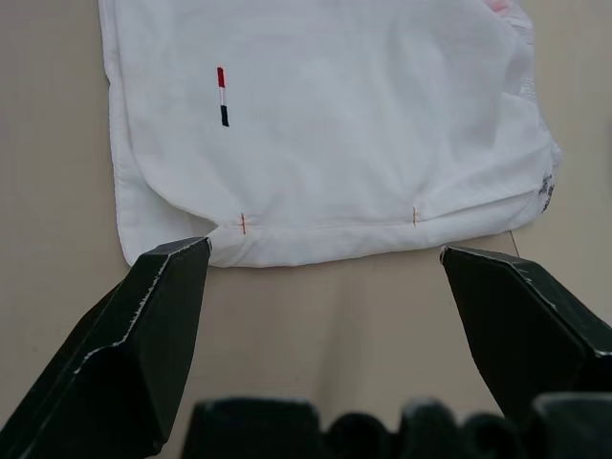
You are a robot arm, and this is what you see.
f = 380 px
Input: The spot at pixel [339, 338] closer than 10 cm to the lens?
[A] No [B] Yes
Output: A
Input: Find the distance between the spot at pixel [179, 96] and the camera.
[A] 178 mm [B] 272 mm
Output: A
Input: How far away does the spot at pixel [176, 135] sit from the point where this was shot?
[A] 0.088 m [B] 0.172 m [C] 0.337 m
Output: B
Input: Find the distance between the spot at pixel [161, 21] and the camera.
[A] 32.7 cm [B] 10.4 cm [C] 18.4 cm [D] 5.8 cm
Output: C
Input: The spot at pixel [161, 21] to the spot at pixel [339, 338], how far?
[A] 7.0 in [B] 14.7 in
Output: A
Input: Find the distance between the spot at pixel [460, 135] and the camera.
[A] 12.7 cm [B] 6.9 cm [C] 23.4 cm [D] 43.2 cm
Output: C
